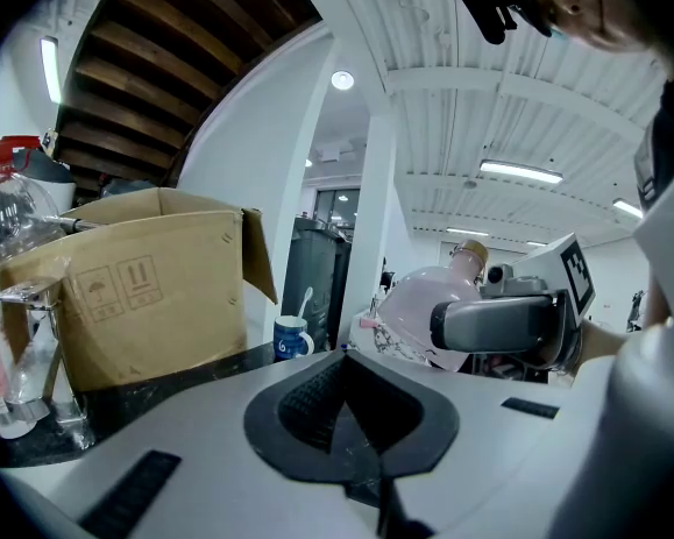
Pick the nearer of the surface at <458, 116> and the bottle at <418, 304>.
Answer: I'd say the bottle at <418, 304>.
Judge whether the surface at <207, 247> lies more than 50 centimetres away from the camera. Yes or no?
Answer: No
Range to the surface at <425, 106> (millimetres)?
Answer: I'd estimate 1331 millimetres.
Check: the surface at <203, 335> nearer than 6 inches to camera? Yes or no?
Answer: No
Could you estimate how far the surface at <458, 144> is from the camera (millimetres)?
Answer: The depth is 1742 millimetres.
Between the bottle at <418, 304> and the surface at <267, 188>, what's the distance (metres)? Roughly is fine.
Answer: They're about 0.81 metres apart.
